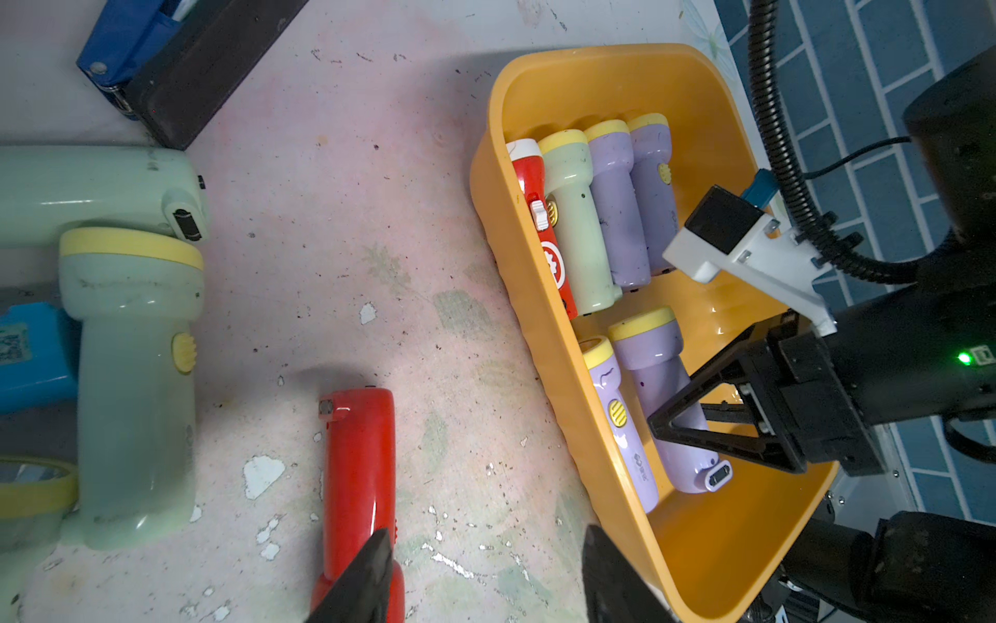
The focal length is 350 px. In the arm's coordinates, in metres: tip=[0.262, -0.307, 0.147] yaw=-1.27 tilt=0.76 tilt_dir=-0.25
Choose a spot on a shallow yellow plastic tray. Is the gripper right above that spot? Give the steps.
Shallow yellow plastic tray: pixel (707, 548)
Going straight down, the gripper lands at: (399, 461)
Offset right in the image: about 0.230 m
Offset up in the image: about -0.076 m
Image right, in the arm's axes = (cos(yaw), sin(yaw)) = (cos(-1.27), sin(-1.27)) = (0.296, -0.955)
Image up, in the arm's axes = (-sin(yaw), cos(yaw)) = (0.955, 0.296)
Move = offset right * image right + offset up * image up = 0.230 * (0.296, -0.955) + (-0.076) * (0.955, 0.296) = (-0.004, -0.242) m
New position = tip + move = (0.262, -0.307) + (-0.004, -0.242) = (0.258, -0.549) m
Distance to move = sqrt((-0.004)^2 + (-0.242)^2) = 0.242 m
Lined up (within 0.02 m)? 0.242 >= 0.02, so no
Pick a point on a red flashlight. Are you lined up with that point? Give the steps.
Red flashlight: pixel (358, 411)
Going straight down, the gripper lands at: (399, 461)
Offset right in the image: about -0.024 m
Offset up in the image: about 0.026 m
Image right, in the arm's axes = (cos(yaw), sin(yaw)) = (cos(-1.27), sin(-1.27)) = (0.296, -0.955)
Image up, in the arm's axes = (-sin(yaw), cos(yaw)) = (0.955, 0.296)
Move = offset right * image right + offset up * image up = -0.024 * (0.296, -0.955) + 0.026 * (0.955, 0.296) = (0.018, 0.031) m
New position = tip + move = (0.262, -0.307) + (0.018, 0.031) = (0.280, -0.276) m
Distance to move = sqrt(0.018^2 + 0.031^2) = 0.036 m
Lined up (within 0.02 m)? 0.036 >= 0.02, so no
